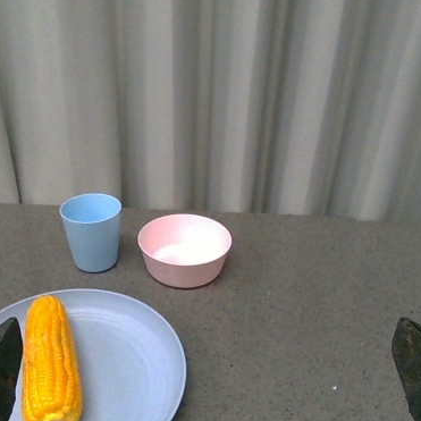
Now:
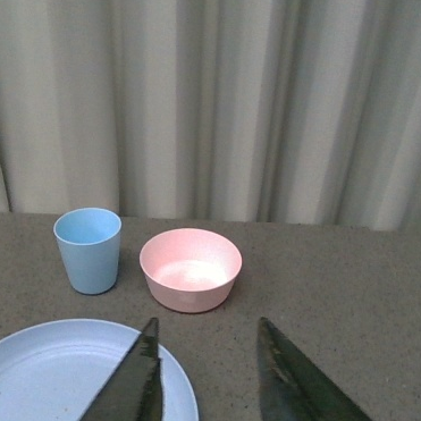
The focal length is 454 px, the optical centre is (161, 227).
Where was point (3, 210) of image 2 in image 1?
[14, 201]
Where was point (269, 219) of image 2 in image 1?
[262, 210]
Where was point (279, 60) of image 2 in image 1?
[268, 61]
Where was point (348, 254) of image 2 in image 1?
[334, 241]
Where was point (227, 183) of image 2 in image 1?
[222, 176]
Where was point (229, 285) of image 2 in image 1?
[220, 263]
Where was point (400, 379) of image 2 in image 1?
[374, 344]
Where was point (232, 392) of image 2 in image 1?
[219, 353]
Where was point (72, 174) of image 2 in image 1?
[77, 166]
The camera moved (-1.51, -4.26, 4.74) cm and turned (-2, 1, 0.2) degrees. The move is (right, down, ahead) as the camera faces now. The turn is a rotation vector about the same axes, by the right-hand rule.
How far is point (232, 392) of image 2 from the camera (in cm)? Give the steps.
In image 1: (219, 353)
Lens distortion: small
With the camera's turn undone = (219, 353) rotated by (2, -1, -0.2) degrees = (211, 336)
Shift in y = 336 - 392 = -56 px
Pixels from centre = 336 - 227 = 109 px
Depth = (focal length * move down - pixels from centre * move ahead) / shift = (454 * (-4.26) - 109 * 4.74) / (-56) = (-1934.04 - 516.66) / (-56) = -2450.7 / (-56) = 43.8 cm
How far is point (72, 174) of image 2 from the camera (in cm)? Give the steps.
In image 1: (77, 166)
Lens distortion: small
With the camera's turn undone = (77, 166) rotated by (2, -1, -0.2) degrees = (68, 150)
Shift in y = 150 - 174 = -24 px
Pixels from centre = 150 - 227 = -77 px
Depth = (focal length * move down - pixels from centre * move ahead) / shift = (454 * (-4.26) - (-77) * 4.74) / (-24) = (-1934.04 - (-364.98)) / (-24) = -1569.06 / (-24) = 65.4 cm
